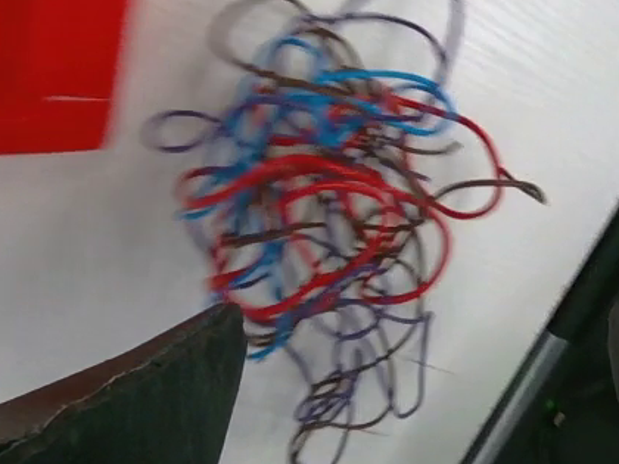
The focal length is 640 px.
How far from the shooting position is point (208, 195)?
0.765 feet

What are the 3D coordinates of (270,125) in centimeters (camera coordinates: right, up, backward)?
(-1.2, 3.6, -22.6)

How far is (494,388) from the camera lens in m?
0.29

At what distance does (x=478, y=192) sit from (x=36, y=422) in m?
0.19

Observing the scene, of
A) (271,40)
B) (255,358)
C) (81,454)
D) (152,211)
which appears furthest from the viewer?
(255,358)

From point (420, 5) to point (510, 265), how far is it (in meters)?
0.11

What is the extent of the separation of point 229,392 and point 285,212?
10.5 cm

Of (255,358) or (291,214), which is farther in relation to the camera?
(255,358)

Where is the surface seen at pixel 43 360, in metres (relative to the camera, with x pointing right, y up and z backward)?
(-0.097, -0.048, -0.262)

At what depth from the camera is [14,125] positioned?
175 mm

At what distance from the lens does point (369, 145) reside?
0.753 ft

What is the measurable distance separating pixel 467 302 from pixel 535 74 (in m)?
0.10

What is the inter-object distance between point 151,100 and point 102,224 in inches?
1.89

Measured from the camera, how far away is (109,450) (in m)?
0.09

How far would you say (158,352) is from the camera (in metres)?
0.12

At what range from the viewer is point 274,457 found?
0.29 m

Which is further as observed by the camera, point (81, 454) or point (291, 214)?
point (291, 214)

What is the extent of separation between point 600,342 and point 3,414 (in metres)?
0.25

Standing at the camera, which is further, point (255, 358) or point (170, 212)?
point (255, 358)

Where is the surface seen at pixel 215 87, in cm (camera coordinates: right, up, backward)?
(-3.0, 4.8, -22.4)

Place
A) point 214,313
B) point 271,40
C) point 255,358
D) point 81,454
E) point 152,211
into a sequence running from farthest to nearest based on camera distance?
point 255,358 → point 152,211 → point 271,40 → point 214,313 → point 81,454

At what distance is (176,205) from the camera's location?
0.788 feet

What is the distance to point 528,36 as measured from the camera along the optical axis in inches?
8.74
